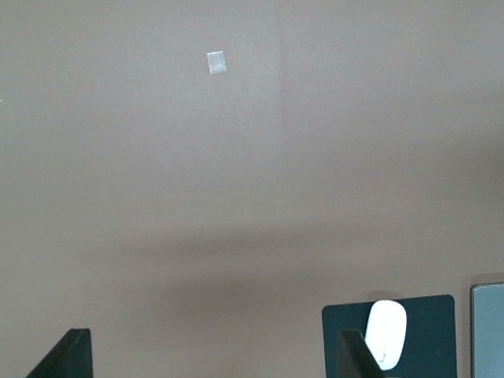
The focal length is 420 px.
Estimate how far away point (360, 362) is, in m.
0.124
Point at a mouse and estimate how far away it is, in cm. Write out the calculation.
Pixel: (387, 322)
Edge pixels: (365, 331), (403, 338)
Size in the image = √((403 - 365)² + (338 - 331)²) = 39 px
Actual size ≈ 6.1 cm
Distance = focal length · actual size / size in the image = 420 · 6.1 / 39 = 65.7 cm
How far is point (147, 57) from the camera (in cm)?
60.5
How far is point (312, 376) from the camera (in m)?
0.660
